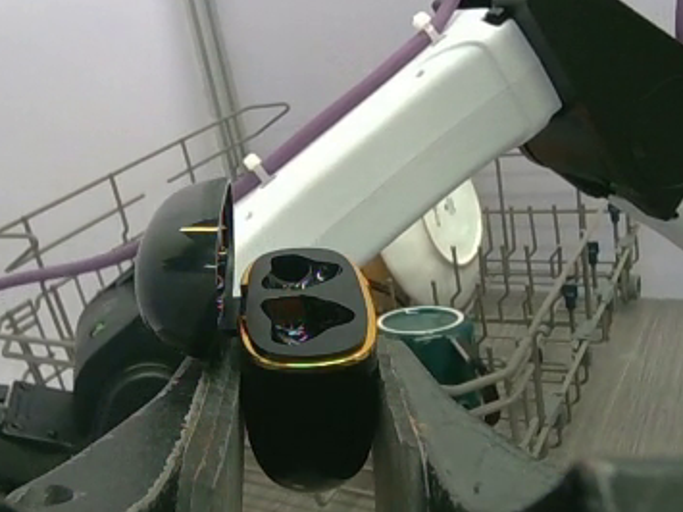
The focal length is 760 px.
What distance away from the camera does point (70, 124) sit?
2.829 ft

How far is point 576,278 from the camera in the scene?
723 mm

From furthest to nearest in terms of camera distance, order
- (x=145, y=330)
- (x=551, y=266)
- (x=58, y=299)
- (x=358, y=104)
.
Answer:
1. (x=551, y=266)
2. (x=58, y=299)
3. (x=358, y=104)
4. (x=145, y=330)

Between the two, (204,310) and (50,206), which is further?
(50,206)

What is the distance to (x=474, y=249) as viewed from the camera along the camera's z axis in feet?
2.591

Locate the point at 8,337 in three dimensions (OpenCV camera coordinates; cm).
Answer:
(-29.0, 7.1, 65.0)

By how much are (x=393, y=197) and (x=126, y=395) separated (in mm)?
134

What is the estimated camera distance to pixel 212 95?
1.050 m

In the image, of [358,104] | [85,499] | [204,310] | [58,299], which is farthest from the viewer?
[58,299]

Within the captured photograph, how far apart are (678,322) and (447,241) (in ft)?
0.812

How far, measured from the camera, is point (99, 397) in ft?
0.976

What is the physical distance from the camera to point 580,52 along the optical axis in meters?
0.304

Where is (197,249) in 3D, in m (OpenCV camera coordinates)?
(-0.025, -0.001, 0.131)

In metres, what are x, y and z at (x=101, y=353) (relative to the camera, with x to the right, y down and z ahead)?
(-0.095, 0.038, 0.295)

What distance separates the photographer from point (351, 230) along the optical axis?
0.318 m

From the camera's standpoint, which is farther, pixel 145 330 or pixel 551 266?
pixel 551 266

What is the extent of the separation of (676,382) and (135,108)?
2.251ft

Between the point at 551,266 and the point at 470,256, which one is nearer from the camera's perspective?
the point at 470,256

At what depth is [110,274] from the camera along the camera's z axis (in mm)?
811

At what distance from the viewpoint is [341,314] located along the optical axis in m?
0.132

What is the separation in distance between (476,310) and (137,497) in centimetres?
79.1

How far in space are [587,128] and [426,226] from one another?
416mm

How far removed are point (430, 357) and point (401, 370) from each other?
44.3 cm
